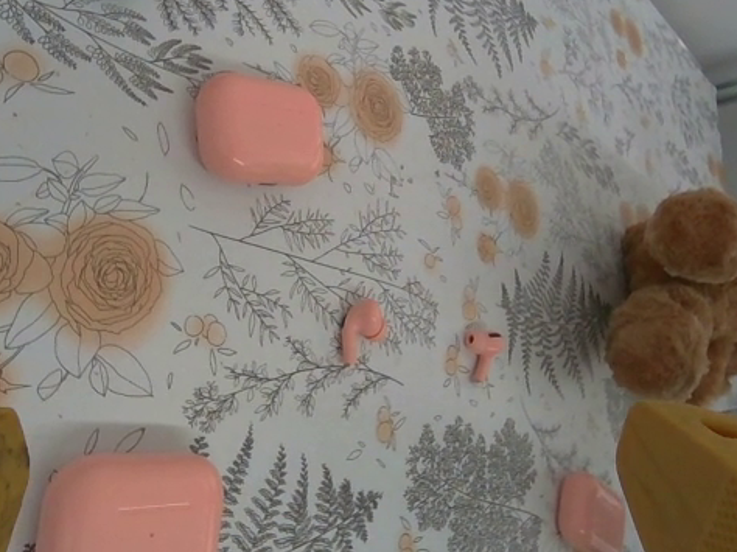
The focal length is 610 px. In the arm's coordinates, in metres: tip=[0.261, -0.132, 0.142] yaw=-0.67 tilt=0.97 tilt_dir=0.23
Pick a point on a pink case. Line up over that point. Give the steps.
Pink case: pixel (126, 517)
Where the gripper would land: (33, 405)
Gap right in the picture ≈ 0.025 m
Gap up in the picture ≈ -0.034 m
Picture right, in the arm's axes = (cos(yaw), sin(yaw)) = (cos(-0.67), sin(-0.67)) = (0.784, -0.621)
Picture up, in the arm's axes = (-sin(yaw), cos(yaw)) = (0.621, 0.784)
Move = gap right × picture right + gap up × picture up = 0.025 × (0.784, -0.621) + (-0.034) × (0.621, 0.784) = (-0.002, -0.042) m
New position = tip + move = (0.261, -0.132) + (-0.002, -0.042) = (0.259, -0.174) m
Distance to move = √((-0.002)² + (-0.042)²) = 0.042 m
Already lined up (within 0.02 m)? 0.042 ≥ 0.02, so no
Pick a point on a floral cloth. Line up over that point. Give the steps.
Floral cloth: pixel (33, 252)
Where the gripper would land: (33, 405)
Gap right in the picture ≈ -0.005 m
Gap up in the picture ≈ 0.048 m
Picture right, in the arm's axes = (cos(yaw), sin(yaw)) = (cos(-0.67), sin(-0.67)) = (0.784, -0.621)
Picture up, in the arm's axes = (-sin(yaw), cos(yaw)) = (0.621, 0.784)
Move = gap right × picture right + gap up × picture up = -0.005 × (0.784, -0.621) + 0.048 × (0.621, 0.784) = (0.026, 0.041) m
New position = tip + move = (0.261, -0.132) + (0.026, 0.041) = (0.287, -0.091) m
Distance to move = √(0.026² + 0.041²) = 0.049 m
Already lined up (within 0.02 m)? 0.049 ≥ 0.02, so no
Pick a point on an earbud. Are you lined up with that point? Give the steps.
Earbud: pixel (366, 319)
Where the gripper would land: (33, 405)
Gap right in the picture ≈ 0.140 m
Gap up in the picture ≈ 0.032 m
Picture right, in the arm's axes = (cos(yaw), sin(yaw)) = (cos(-0.67), sin(-0.67)) = (0.784, -0.621)
Picture up, in the arm's axes = (-sin(yaw), cos(yaw)) = (0.621, 0.784)
Move = gap right × picture right + gap up × picture up = 0.140 × (0.784, -0.621) + 0.032 × (0.621, 0.784) = (0.130, -0.062) m
New position = tip + move = (0.261, -0.132) + (0.130, -0.062) = (0.391, -0.194) m
Distance to move = √(0.130² + (-0.062)²) = 0.144 m
Lined up (within 0.02 m)? 0.144 ≥ 0.02, so no
